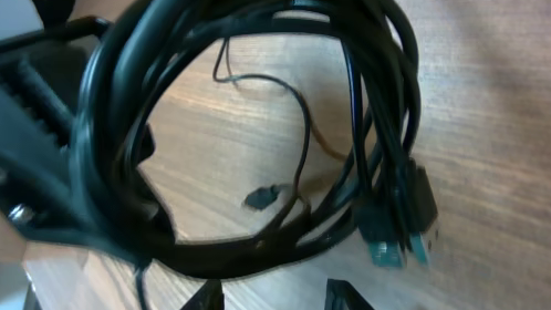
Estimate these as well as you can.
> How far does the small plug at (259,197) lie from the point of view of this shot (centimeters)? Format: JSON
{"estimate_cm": 28.3}
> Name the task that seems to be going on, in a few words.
handling a bundle of cables
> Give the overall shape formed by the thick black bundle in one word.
loop
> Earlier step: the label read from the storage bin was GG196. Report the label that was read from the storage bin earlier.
GG196
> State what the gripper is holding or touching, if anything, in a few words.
unclear; black cables are close to it
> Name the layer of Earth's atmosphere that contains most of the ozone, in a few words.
the stratosphere
